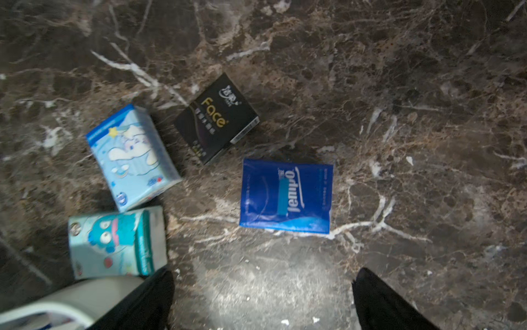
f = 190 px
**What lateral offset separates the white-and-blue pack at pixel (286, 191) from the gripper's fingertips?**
0.020 m to the right

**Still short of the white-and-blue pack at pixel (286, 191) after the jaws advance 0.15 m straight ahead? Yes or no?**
no

